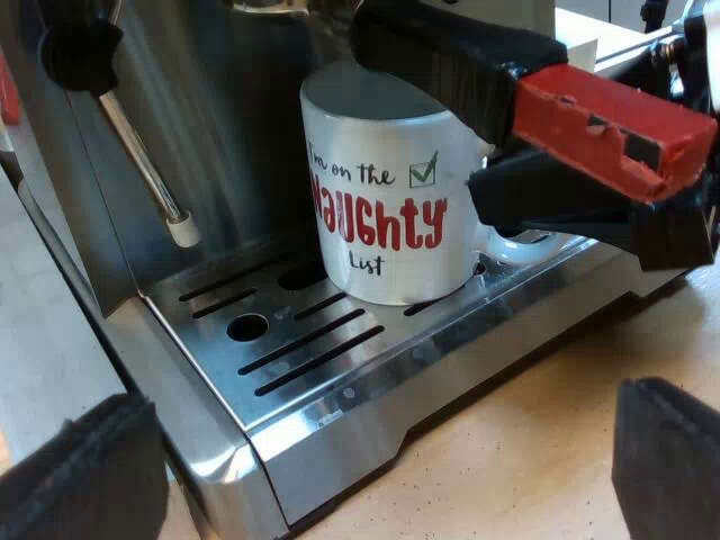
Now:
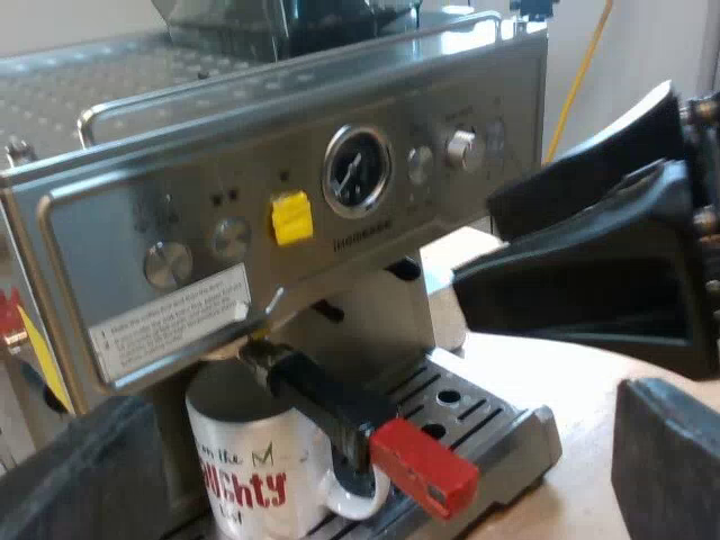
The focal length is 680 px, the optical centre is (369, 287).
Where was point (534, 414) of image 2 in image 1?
hidden
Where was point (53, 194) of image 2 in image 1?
out of view
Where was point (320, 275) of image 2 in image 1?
out of view
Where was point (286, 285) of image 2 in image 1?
out of view
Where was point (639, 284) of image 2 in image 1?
out of view
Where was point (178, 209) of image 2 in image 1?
out of view
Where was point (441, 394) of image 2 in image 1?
hidden
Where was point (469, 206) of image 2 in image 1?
out of view
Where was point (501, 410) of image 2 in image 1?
hidden
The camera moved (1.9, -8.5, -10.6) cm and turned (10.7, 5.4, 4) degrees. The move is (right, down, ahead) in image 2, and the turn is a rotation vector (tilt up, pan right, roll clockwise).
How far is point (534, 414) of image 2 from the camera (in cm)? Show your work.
Same point in image 1: hidden, so can't triangulate
Estimated depth ≈ 51.0 cm
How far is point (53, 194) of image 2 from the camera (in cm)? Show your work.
Same point in image 1: out of view, so can't triangulate
Estimated depth ≈ 23.4 cm
